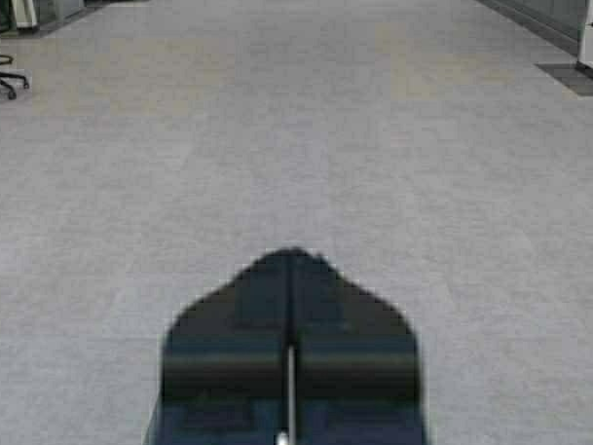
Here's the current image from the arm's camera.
Input: Can you tell me whether pixel x=278, y=59 or pixel x=511, y=197 is closer to the camera?
Output: pixel x=511, y=197
Input: Quick one: pixel x=1, y=395 or pixel x=121, y=327, which is farther out from the camera?
Output: pixel x=121, y=327
Input: At what distance from the camera does pixel x=179, y=96 appear, in centimetres?
Output: about 448 centimetres
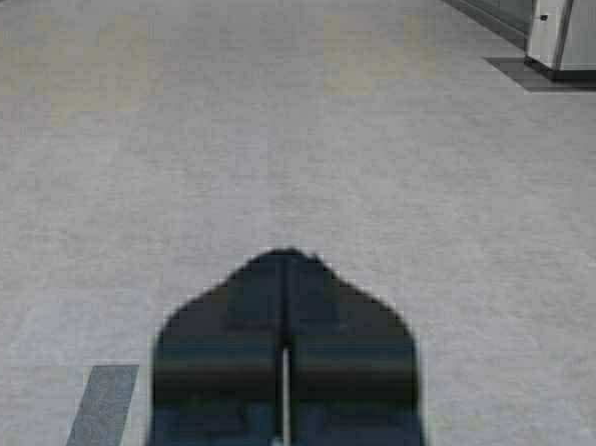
Input: Can you tell me whether pixel x=473, y=235 or pixel x=288, y=96 is closer to the camera?
Output: pixel x=473, y=235
Input: Quick one: pixel x=278, y=166 or pixel x=230, y=100, which is farther out from the camera?
Output: pixel x=230, y=100
Input: At what distance from the camera does pixel x=235, y=9 appear, in centimetres?
Output: about 699 centimetres
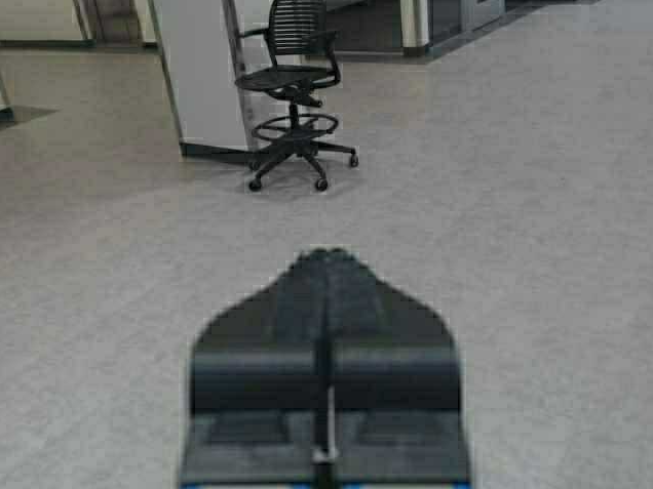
Input: Can you tell me whether pixel x=510, y=284 or pixel x=408, y=174 is closer to the camera?
Output: pixel x=510, y=284
Input: Quick one: pixel x=413, y=26 or pixel x=448, y=193, which is farther out from the camera?
Output: pixel x=413, y=26
Input: At what distance from the camera does pixel x=615, y=124 appear, in centimetres?
Output: about 346 centimetres
